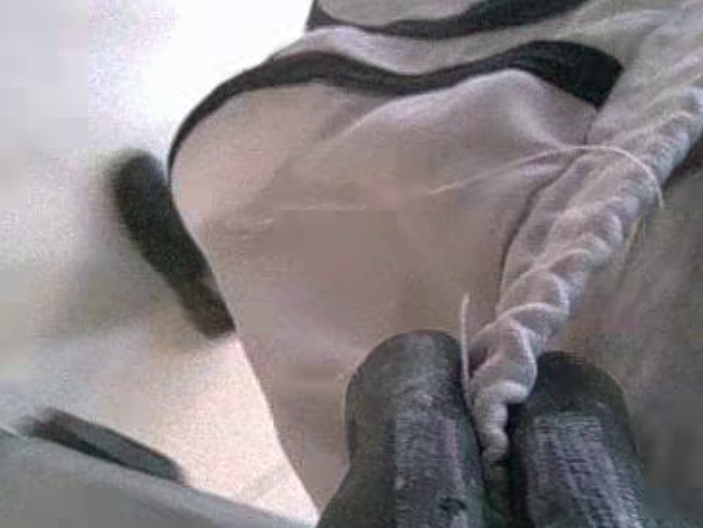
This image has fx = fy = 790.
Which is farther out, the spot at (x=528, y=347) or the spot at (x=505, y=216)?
the spot at (x=505, y=216)
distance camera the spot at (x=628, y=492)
2.4 in
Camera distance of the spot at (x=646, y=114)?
3.7 in
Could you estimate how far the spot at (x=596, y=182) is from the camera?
3.5 in
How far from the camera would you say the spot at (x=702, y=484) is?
3.4 in
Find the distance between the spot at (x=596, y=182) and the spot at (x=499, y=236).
0.7 in
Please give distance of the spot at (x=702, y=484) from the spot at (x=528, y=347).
1.1 in
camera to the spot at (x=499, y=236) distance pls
4.0 in
